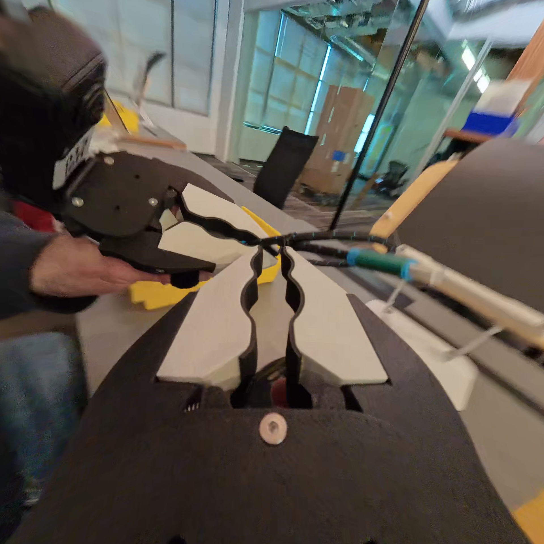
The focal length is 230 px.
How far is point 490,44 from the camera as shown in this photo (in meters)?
2.774

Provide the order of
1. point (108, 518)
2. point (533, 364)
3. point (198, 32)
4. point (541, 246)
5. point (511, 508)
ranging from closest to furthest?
point (108, 518), point (511, 508), point (541, 246), point (533, 364), point (198, 32)

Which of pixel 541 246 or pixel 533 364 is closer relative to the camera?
pixel 541 246

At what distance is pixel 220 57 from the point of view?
428.3 centimetres

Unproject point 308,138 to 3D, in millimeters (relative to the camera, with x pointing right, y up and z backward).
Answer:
(195, 714, -1221)

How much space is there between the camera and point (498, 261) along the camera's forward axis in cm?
34.0

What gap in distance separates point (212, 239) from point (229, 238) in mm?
13

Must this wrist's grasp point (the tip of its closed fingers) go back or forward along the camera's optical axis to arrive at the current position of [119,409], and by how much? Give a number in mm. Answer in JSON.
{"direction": "back", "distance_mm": 96}

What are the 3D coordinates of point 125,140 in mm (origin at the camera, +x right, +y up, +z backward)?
(-928, 834, -1450)

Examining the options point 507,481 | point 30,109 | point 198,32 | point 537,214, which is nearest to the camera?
point 30,109

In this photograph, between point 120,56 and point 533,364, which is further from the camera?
point 120,56

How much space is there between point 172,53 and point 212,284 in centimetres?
559.7

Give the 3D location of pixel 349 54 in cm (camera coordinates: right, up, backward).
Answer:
(170.3, 476.8, -499.8)

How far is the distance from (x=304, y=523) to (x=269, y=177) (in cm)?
151.7

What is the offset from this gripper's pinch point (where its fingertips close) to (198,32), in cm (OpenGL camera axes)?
(-126.8, 413.6, -379.8)

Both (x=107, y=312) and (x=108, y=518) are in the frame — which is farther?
(x=107, y=312)

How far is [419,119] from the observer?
13.830 ft

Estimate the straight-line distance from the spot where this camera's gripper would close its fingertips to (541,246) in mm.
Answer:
432

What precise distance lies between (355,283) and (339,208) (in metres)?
1.536

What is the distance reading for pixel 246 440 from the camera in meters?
0.048

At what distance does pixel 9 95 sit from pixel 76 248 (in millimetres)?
114

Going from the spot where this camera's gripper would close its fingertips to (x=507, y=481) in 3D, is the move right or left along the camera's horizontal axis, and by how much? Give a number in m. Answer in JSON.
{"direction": "right", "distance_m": 0.303}

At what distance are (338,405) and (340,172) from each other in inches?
168.91

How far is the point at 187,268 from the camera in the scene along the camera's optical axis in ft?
0.524

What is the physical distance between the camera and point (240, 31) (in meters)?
3.962

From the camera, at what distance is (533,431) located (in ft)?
1.206

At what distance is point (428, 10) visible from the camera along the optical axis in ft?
8.588
